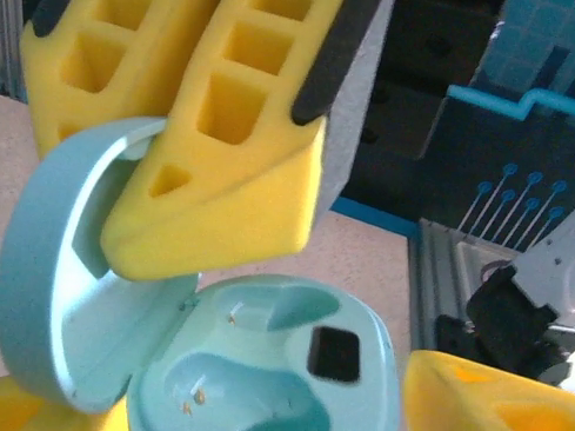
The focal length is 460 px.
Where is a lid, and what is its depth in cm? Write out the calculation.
Location: (73, 336)
Opposite edges: (63, 143), (117, 400)
Span in the image = √((117 - 63)² + (400 - 143)²) = 263 px
Physical span ≈ 3.7 cm
Depth = focal length · physical span / span in the image = 460 · 3.7 / 263 = 6.5 cm
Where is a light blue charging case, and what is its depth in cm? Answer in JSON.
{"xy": [259, 383], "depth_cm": 6.9}
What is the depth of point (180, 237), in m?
0.071
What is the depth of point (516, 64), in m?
0.587
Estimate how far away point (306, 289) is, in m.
0.091
